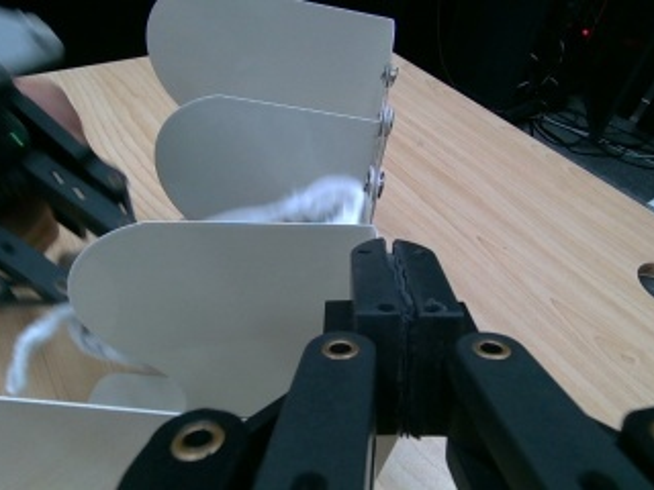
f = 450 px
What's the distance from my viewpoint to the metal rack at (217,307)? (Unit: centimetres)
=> 13 centimetres
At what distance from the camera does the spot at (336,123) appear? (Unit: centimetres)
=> 18 centimetres
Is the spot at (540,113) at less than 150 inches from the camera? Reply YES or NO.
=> YES
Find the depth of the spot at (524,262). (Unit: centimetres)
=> 35 centimetres
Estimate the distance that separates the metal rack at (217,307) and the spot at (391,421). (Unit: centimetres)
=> 6 centimetres
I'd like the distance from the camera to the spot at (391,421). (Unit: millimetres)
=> 78 millimetres
